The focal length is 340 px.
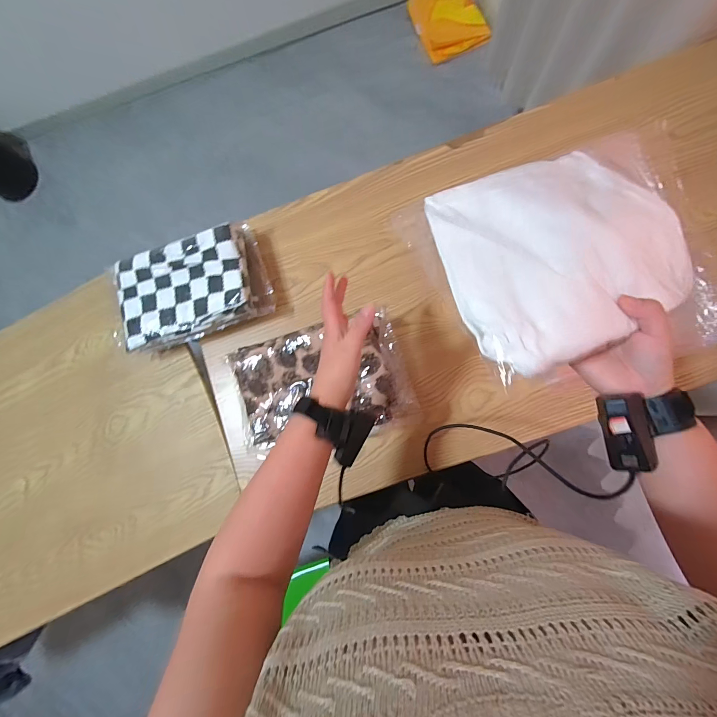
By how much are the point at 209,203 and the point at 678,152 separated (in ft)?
5.941

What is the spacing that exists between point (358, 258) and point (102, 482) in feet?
2.260

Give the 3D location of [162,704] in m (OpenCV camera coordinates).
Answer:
(-0.130, 0.230, 0.224)

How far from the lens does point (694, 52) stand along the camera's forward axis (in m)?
0.596

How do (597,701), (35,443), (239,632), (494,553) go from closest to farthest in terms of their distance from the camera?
(597,701) → (494,553) → (239,632) → (35,443)

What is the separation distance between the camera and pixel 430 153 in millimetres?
673

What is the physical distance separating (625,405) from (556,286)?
0.392 feet

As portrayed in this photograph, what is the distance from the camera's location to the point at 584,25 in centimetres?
85.7

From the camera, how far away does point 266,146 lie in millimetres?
1707

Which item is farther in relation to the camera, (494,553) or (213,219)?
(213,219)

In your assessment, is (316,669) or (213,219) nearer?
(316,669)

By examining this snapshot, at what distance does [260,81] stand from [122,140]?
707 mm

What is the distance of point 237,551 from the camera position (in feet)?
0.984

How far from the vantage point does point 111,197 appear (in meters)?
1.695

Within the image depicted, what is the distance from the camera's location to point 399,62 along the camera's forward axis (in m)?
1.503

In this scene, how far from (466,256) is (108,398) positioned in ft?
2.440

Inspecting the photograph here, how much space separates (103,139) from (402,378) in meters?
1.967

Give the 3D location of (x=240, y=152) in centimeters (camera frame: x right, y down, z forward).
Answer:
(-59.1, -102.9, 169.2)

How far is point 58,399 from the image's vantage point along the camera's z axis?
0.765 meters

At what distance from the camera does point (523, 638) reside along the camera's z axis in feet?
0.587

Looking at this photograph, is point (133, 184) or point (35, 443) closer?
point (35, 443)

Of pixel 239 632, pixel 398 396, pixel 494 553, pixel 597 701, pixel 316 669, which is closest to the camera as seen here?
pixel 597 701

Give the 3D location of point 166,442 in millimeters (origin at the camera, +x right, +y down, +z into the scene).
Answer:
(-389, 170, 686)
